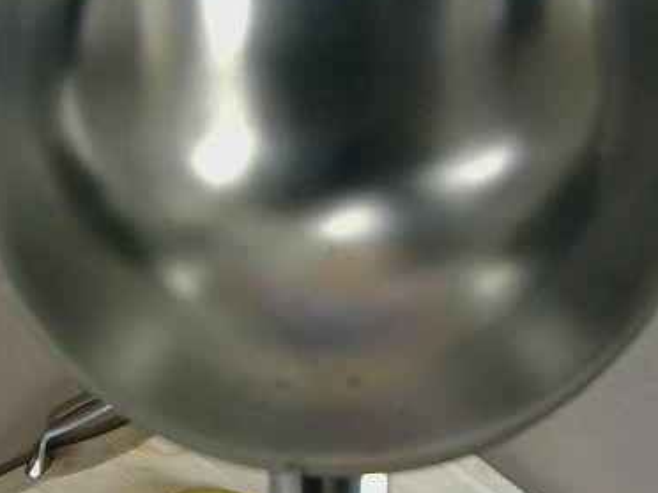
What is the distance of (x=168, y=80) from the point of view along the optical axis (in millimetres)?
138

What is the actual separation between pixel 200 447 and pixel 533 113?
80mm

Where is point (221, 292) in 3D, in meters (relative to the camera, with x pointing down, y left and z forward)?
(0.008, 0.017, 0.133)

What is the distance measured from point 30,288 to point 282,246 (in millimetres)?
41

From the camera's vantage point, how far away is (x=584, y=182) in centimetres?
14.4

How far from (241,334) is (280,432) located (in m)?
0.018

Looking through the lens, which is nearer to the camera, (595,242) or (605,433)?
(595,242)

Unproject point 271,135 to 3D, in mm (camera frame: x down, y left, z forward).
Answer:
(-19, 10, 141)

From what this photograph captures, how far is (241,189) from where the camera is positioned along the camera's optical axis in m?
0.139

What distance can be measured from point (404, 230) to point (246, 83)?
37 millimetres

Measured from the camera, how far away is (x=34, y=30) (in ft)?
0.421

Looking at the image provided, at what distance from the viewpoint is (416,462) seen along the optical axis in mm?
119

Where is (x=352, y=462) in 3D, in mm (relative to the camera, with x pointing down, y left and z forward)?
(30, -3, 115)

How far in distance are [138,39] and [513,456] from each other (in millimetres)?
304

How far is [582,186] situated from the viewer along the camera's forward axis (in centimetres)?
14.4

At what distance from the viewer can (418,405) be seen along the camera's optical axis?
4.94 inches

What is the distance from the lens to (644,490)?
0.402 meters

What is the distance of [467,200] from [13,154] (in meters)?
0.077

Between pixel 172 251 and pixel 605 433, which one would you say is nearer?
pixel 172 251

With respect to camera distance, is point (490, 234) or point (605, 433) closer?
point (490, 234)

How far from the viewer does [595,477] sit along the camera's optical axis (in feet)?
1.297
